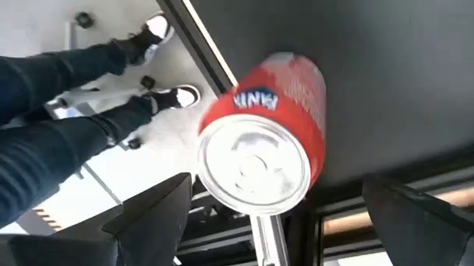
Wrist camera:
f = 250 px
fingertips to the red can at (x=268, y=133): left by 0.2 inches; up by 0.9 inches; forward by 0.1 inches
